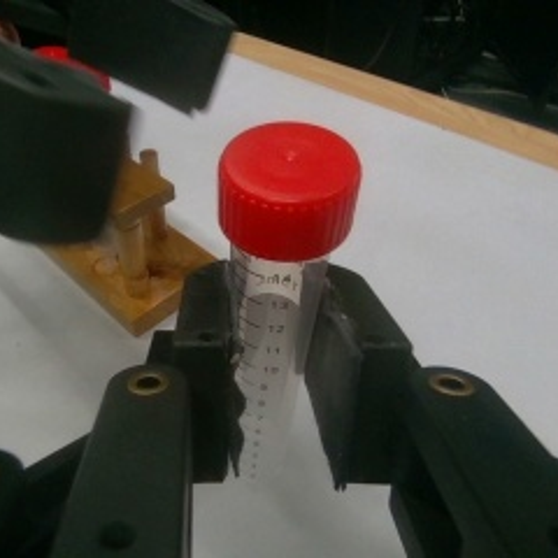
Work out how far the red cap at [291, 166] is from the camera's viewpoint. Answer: Around 2.3 inches.
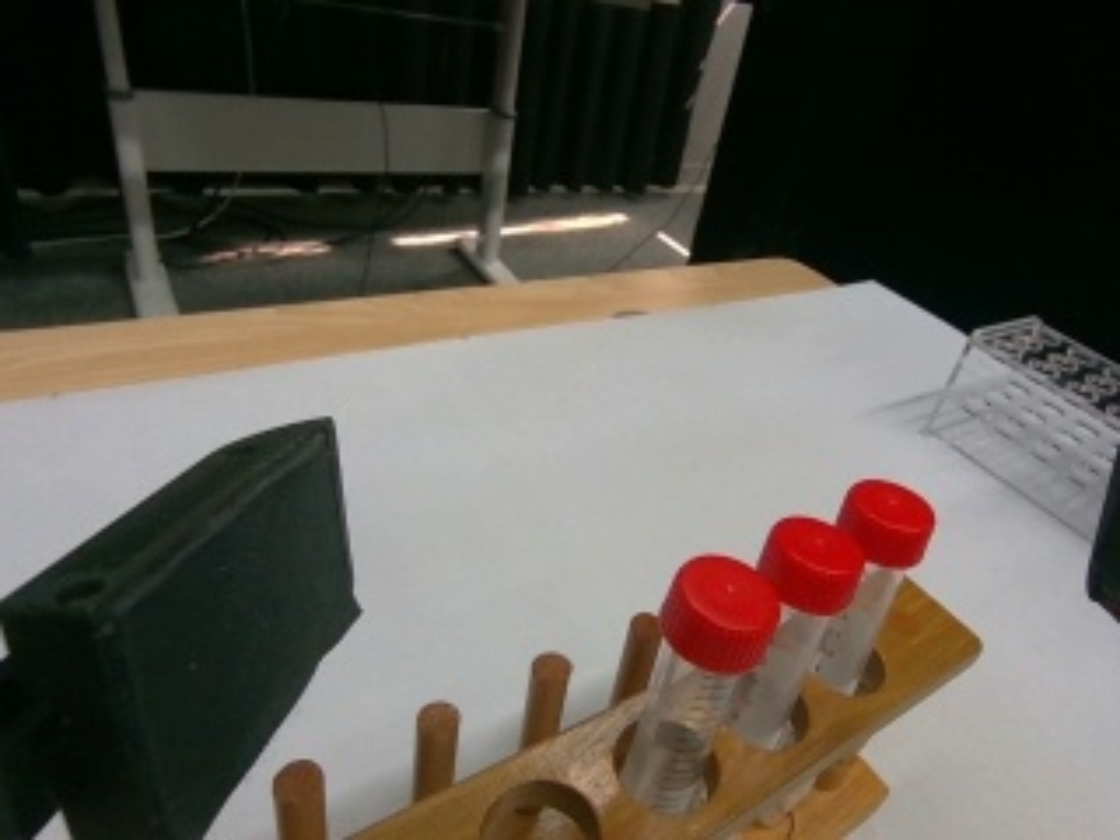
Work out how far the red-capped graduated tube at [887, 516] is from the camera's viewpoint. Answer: Around 6.7 inches.
